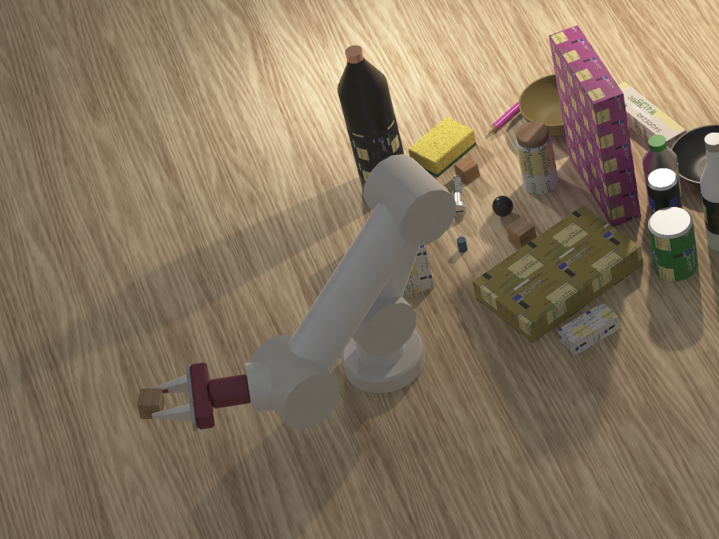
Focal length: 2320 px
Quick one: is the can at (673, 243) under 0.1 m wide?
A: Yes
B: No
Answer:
A: Yes
